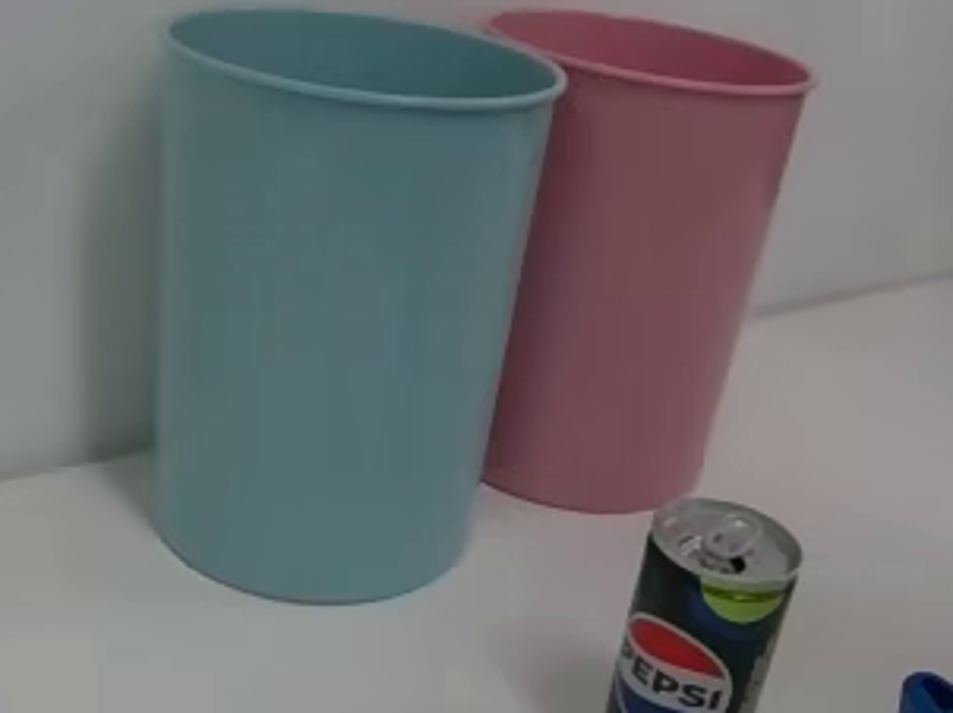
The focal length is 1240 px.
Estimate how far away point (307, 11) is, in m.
0.558
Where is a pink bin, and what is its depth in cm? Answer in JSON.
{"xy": [657, 187], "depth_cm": 54.4}
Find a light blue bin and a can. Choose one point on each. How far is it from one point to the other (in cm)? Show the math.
Light blue bin: pixel (339, 250), depth: about 44.5 cm
Can: pixel (711, 601), depth: about 39.3 cm
Difference across the image: about 16.9 cm
Depth difference = 44.5 - 39.3 = 5.2 cm
Straight-line distance = sqrt(difference across the image^2 + depth difference^2) = sqrt(16.9^2 + 5.2^2) = 17.7 cm
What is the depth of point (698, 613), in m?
0.396
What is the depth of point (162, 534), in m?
0.535
